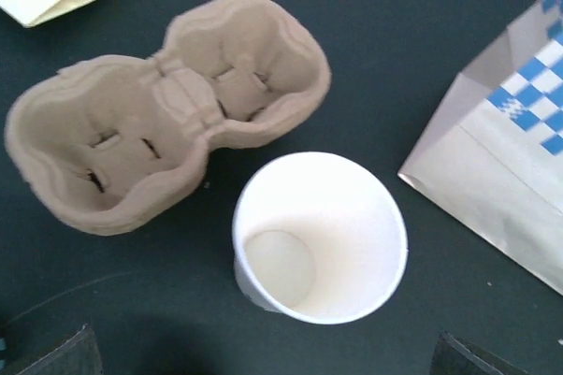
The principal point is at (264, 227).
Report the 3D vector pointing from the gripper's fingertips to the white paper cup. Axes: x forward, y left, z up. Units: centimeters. (16.6, -3.9, 2.5)
